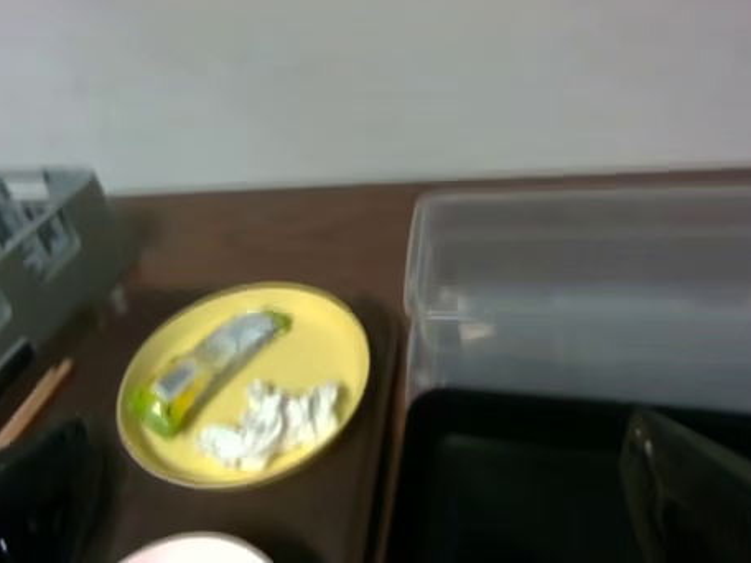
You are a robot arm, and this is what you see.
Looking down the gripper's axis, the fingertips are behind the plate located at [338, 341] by 286 millimetres.
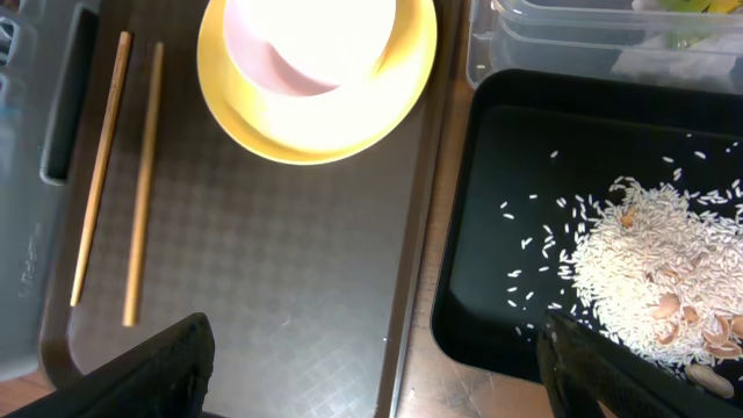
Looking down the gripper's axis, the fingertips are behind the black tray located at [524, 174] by 182 millimetres.
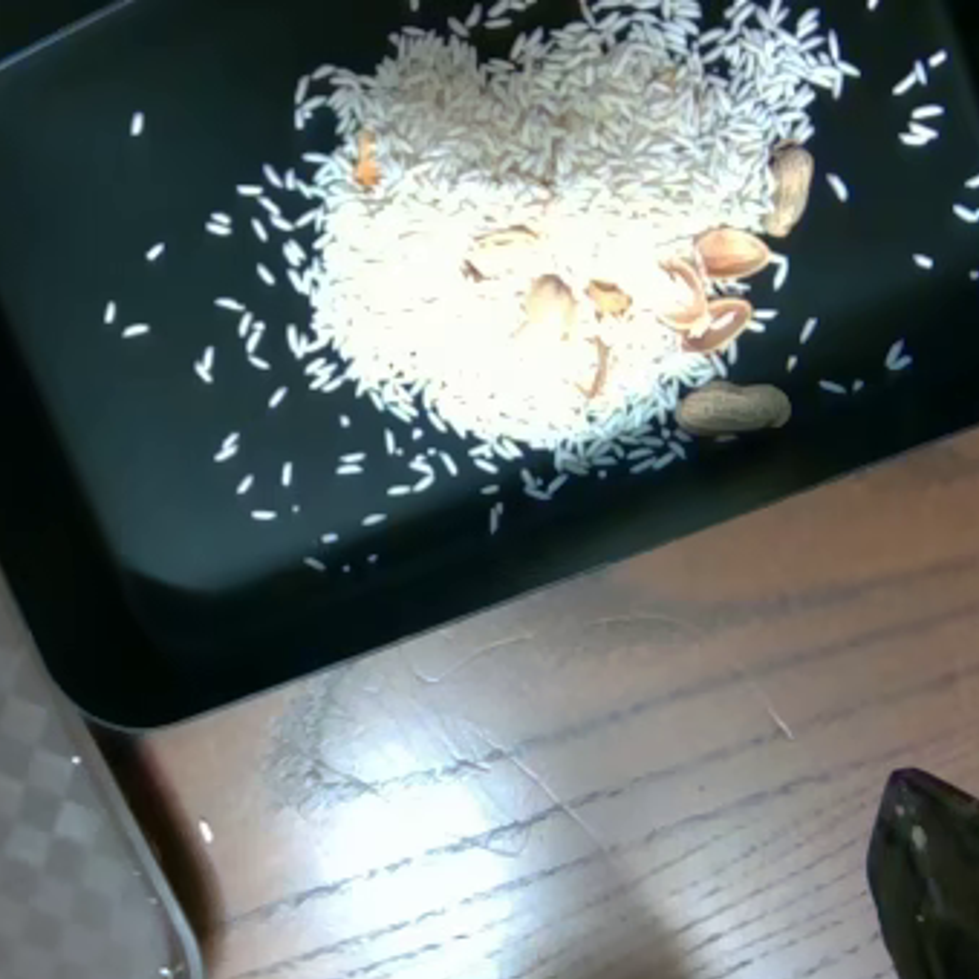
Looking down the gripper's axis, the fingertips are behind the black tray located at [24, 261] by 190 millimetres.
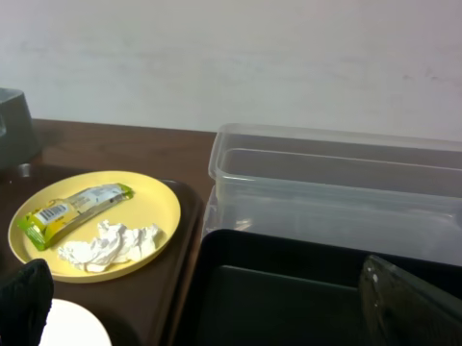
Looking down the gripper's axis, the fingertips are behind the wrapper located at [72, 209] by 228 millimetres.
